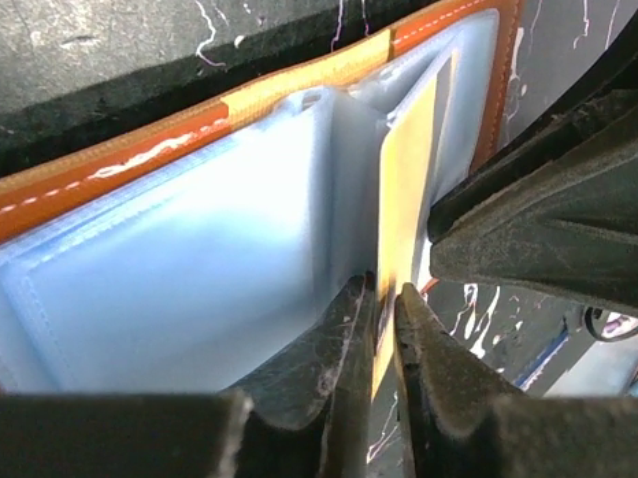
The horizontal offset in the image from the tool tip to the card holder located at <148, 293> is 43 millimetres to the left.
